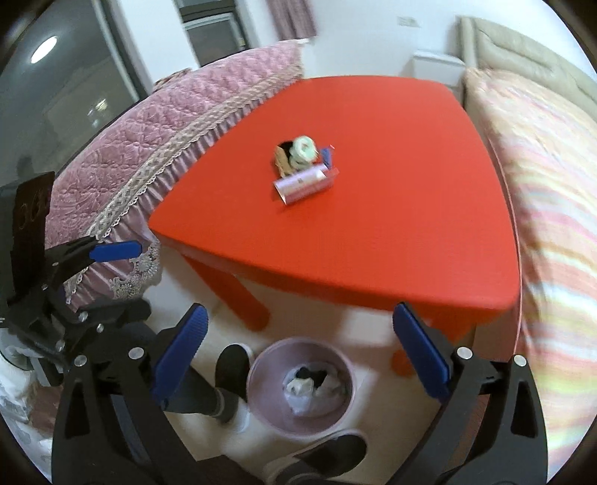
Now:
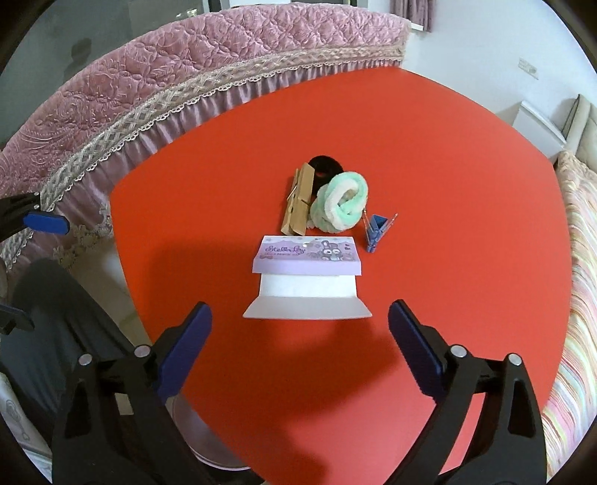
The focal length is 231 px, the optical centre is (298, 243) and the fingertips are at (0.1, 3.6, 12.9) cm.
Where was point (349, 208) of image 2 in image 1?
[308, 151]
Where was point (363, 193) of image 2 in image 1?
[311, 143]
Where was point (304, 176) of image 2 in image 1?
[279, 151]
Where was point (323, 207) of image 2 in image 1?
[296, 155]
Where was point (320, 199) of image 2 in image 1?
[293, 153]
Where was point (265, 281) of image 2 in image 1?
[286, 198]
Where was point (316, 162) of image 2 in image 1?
[282, 145]
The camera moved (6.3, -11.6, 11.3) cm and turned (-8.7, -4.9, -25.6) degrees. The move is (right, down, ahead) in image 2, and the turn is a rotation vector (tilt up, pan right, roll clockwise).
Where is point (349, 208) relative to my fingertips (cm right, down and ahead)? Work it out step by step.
Same point in image 1: (308, 151)
Lens distortion: too large to triangulate
Depth by eye ≈ 14.8 cm
Right of the camera = (x - centre x) × depth / focal length = (349 - 298) × 14.8 / 231 = 3.3 cm
Down from the camera = (y - centre y) × depth / focal length = (208 - 243) × 14.8 / 231 = -2.2 cm
From the fingertips = (right, down, depth) - fingertips = (3.3, -2.2, 14.8) - (0.1, 3.6, 12.9) = (3.2, -5.8, 1.9) cm
Is that point where the fingertips would close? no
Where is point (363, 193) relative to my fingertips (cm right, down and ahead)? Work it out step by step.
Same point in image 1: (311, 143)
Lens distortion: too large to triangulate
Depth by eye ≈ 15.0 cm
Right of the camera ≈ 4.4 cm
Down from the camera ≈ -3.4 cm
From the fingertips = (right, down, depth) - fingertips = (4.4, -3.4, 15.0) - (0.1, 3.6, 12.9) = (4.3, -7.0, 2.1) cm
Is that point where the fingertips would close? no
